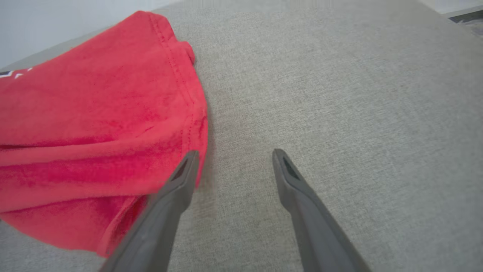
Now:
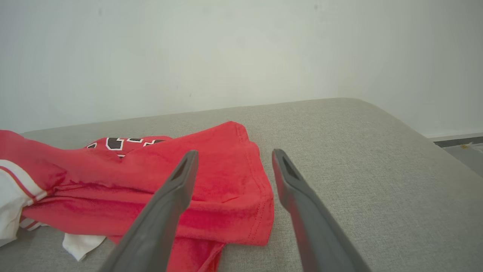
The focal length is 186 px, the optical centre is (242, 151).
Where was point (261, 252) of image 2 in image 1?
[200, 194]
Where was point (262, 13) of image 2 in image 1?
out of view
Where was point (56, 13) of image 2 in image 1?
out of view
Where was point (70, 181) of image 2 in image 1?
out of view
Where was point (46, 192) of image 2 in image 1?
out of view
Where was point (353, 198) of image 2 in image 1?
[330, 96]
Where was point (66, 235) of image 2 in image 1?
out of view
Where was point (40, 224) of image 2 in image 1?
out of view
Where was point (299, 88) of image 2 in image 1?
out of view
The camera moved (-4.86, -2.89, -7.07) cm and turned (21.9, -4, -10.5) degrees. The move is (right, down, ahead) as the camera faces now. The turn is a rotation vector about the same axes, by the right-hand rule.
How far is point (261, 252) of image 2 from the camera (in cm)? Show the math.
Match in image 1: (200, 194)
Lens distortion: small
Without the rotation = (200, 194) rotated by (-21.9, 4, 10.5) degrees = (192, 269)
Shift in x = 192 - 261 = -69 px
Pixels from centre = 192 - 242 = -50 px
Depth = (focal length * move right - pixels from centre * move ahead) / shift = (186 * (-4.86) - (-50) * (-7.07)) / (-69) = (-903.96 - 353.5) / (-69) = -1257.46 / (-69) = 18.2 cm
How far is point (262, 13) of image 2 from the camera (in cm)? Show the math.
Match in image 1: out of view, so can't triangulate
Depth by eye ~ 51.2 cm
